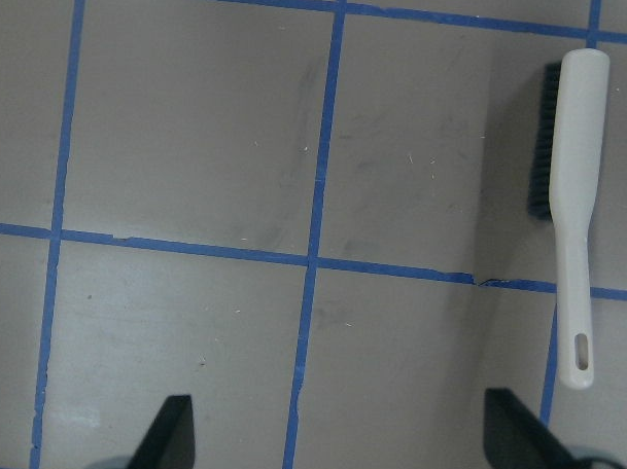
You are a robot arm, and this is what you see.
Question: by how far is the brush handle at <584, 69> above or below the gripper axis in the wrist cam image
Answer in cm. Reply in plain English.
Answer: Roughly 16.6 centimeters up.

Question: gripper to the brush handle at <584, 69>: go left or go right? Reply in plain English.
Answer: Should be right.

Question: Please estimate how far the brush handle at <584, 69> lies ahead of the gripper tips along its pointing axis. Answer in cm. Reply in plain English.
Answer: 25.3 centimeters ahead.

